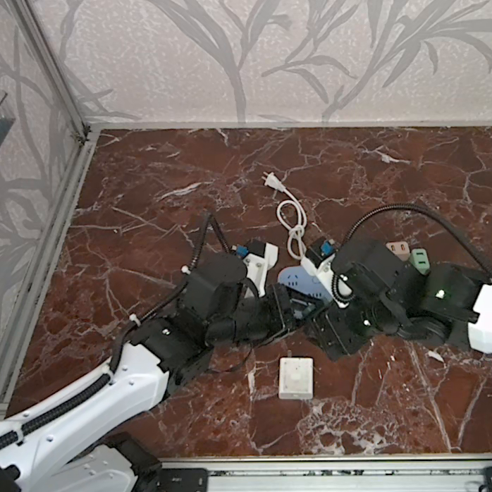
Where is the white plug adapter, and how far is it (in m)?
(297, 373), 0.839 m
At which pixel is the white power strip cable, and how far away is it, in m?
(292, 213), 1.078 m
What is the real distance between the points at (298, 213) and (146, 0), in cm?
52.2
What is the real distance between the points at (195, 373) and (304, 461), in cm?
30.0
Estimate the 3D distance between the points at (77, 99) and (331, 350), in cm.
87.2
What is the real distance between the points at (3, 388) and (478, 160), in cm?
103.2
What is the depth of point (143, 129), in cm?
124.3
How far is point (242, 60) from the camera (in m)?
1.148
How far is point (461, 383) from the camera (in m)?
0.865
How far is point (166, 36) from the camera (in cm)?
109.2
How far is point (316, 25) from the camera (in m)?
1.082
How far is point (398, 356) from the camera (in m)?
0.892
